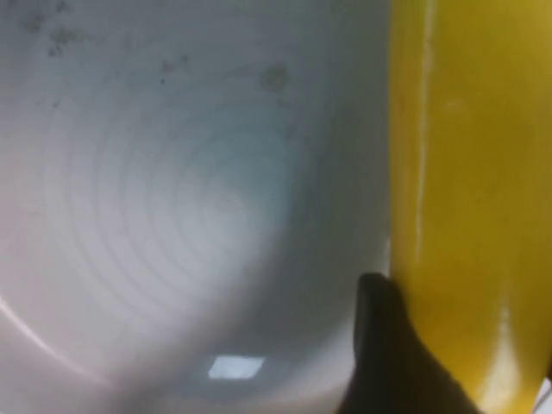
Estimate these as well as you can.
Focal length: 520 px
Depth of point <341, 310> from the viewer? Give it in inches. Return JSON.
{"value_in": 6.8}
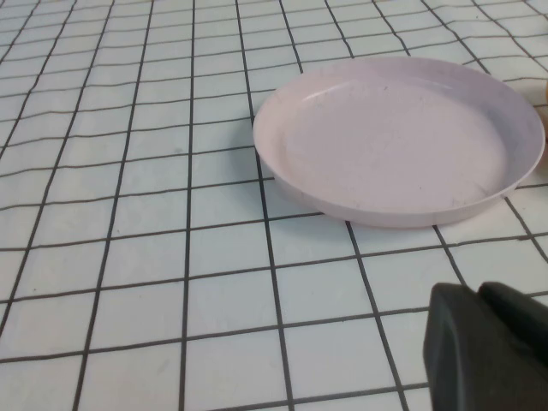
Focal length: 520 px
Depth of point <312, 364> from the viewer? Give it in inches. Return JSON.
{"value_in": 9.4}
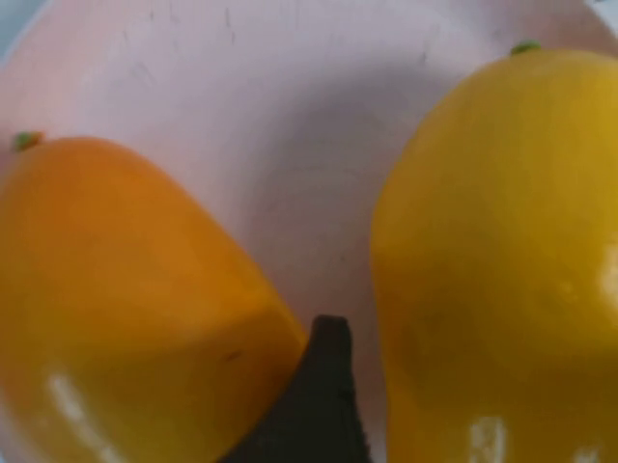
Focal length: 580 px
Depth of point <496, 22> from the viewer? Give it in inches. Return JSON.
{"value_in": 5.9}
